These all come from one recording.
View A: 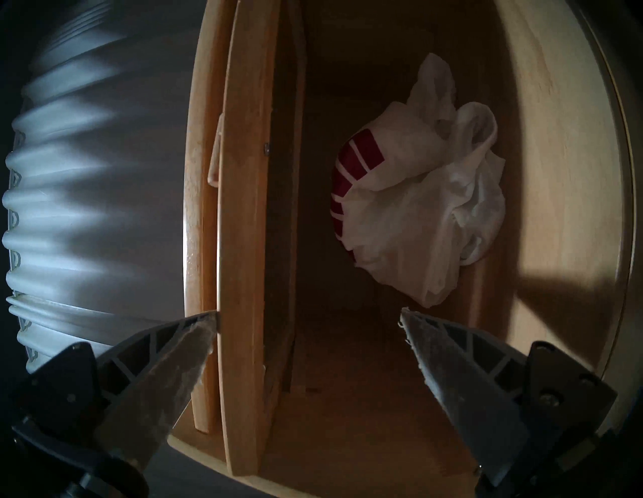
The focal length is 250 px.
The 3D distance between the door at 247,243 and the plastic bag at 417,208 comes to 14.3 centimetres.
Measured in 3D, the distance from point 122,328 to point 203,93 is 125.9 centimetres.
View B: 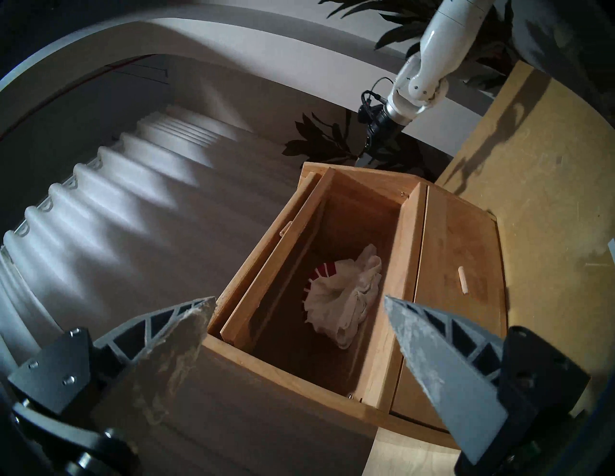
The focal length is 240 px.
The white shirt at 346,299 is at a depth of 38.0 centimetres.
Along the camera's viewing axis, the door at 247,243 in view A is 11.3 centimetres out.
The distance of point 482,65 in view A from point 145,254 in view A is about 119.3 centimetres.
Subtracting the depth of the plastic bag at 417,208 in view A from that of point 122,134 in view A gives 71.7 centimetres.
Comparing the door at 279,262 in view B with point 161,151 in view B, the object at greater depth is point 161,151 in view B.
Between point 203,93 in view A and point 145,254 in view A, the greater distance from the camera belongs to point 145,254 in view A.
